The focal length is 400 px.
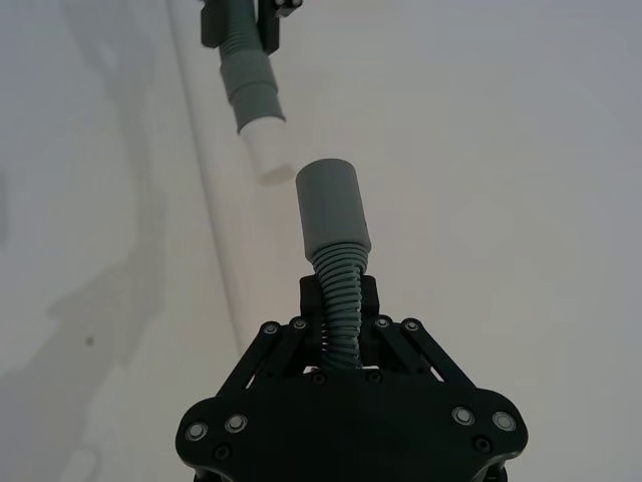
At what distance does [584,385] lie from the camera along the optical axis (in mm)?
387

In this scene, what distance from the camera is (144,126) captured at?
378 mm

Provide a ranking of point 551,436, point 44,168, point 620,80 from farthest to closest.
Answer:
point 620,80 > point 551,436 > point 44,168

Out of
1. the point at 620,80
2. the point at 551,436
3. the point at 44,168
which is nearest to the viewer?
the point at 44,168

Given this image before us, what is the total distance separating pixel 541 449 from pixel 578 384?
0.075 metres

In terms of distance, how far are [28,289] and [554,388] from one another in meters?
0.450

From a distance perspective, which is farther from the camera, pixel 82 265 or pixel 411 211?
pixel 411 211

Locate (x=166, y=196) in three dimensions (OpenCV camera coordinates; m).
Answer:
(-0.150, -0.043, 0.377)

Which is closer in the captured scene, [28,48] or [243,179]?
[28,48]

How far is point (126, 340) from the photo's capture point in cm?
30.1

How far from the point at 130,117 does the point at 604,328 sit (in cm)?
51.3

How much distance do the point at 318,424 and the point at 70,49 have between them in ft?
1.213

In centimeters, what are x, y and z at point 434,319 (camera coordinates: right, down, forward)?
(11.0, 7.8, 38.7)

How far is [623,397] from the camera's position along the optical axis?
39.1cm

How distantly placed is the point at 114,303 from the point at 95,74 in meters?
0.202

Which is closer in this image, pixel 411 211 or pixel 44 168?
pixel 44 168

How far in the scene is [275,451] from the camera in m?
0.094

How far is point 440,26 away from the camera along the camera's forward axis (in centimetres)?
44.6

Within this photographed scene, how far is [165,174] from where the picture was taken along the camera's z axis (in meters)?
0.383

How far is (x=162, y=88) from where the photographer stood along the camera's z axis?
41.4 centimetres

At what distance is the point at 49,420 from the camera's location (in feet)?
0.786

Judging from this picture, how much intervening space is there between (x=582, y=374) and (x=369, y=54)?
401 millimetres

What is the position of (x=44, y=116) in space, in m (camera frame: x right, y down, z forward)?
(-0.208, -0.093, 0.292)
